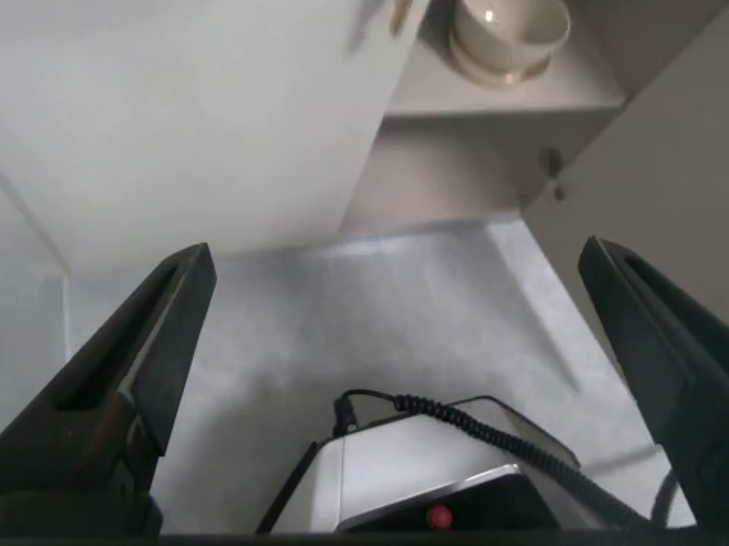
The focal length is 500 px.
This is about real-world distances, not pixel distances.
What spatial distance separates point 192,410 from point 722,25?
82.2 centimetres

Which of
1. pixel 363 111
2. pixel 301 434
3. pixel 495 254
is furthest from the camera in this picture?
pixel 495 254

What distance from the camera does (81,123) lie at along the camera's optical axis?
44.2 centimetres

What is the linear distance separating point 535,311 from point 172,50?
0.824 meters

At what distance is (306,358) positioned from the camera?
0.840 metres

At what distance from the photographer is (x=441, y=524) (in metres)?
0.550

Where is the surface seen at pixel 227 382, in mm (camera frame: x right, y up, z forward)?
(-222, -176, 789)

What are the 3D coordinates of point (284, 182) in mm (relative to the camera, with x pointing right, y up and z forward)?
(-100, 112, 614)

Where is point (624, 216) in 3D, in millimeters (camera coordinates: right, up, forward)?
(362, 80, 691)

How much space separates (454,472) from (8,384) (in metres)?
0.524

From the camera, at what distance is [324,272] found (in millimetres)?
912

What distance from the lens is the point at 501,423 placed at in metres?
0.631

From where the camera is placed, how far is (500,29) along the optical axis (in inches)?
24.10

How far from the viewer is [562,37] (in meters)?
0.579

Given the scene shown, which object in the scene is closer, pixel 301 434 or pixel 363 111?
pixel 363 111

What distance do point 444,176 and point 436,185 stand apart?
24 mm

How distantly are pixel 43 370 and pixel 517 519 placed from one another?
0.635 meters

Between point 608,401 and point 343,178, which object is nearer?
point 343,178

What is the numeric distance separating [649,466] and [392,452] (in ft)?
2.047

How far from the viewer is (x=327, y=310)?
0.885 meters

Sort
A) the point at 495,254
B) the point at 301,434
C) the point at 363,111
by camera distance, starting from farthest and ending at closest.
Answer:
1. the point at 495,254
2. the point at 301,434
3. the point at 363,111

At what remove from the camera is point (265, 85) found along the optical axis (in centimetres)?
45.4

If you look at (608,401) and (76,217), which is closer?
(76,217)
